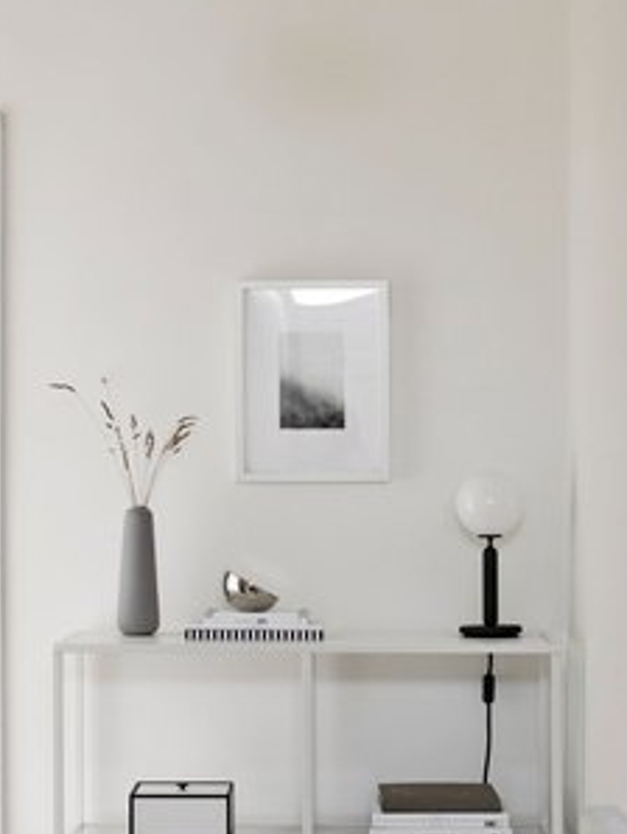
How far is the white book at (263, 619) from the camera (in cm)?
362.5
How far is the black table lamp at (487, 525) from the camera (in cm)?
373.6
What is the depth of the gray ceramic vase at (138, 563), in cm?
363.5
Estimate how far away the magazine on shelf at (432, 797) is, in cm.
361.3
